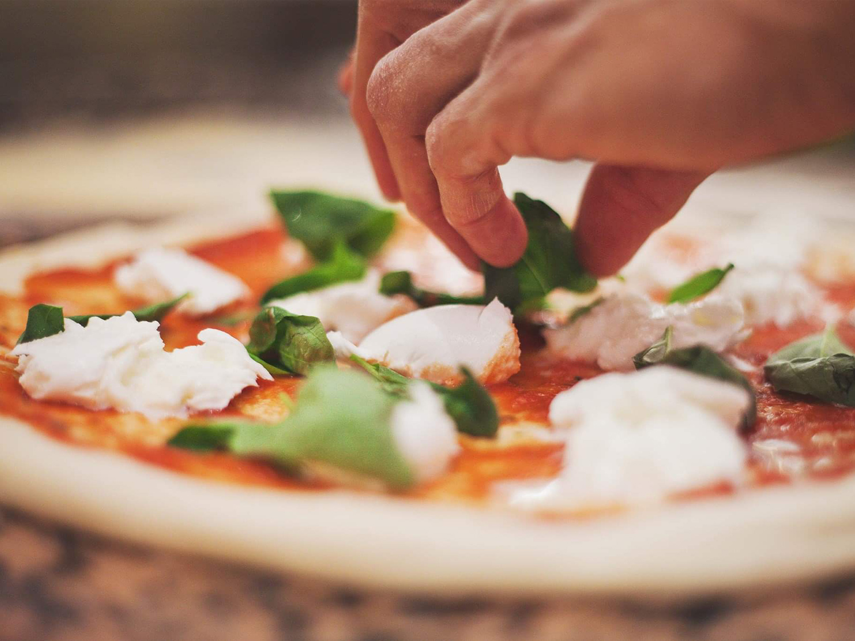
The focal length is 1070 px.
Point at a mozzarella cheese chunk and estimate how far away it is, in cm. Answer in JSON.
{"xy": [134, 368], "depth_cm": 23.3}
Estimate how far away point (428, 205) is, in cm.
26.5
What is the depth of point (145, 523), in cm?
19.3
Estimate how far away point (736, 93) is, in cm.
19.6
